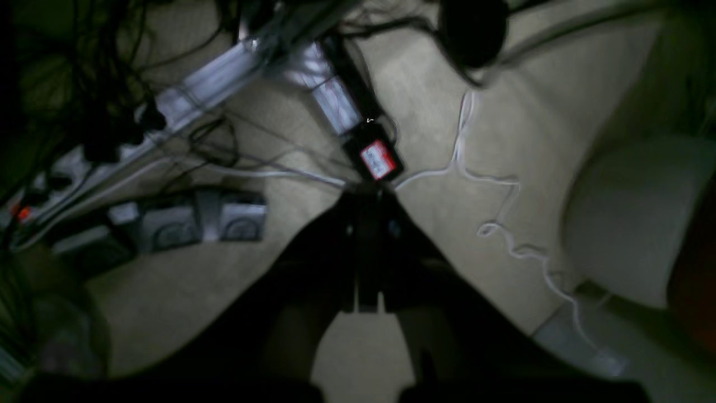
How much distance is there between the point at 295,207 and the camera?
644 mm

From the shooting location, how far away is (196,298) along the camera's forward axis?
0.633 metres

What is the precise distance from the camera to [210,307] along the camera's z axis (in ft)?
2.124

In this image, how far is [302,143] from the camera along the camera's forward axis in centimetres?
61.7

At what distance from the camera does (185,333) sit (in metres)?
0.645

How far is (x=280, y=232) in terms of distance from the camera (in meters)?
0.650

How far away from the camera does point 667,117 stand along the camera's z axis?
41.52 inches

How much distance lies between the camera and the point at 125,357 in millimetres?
610
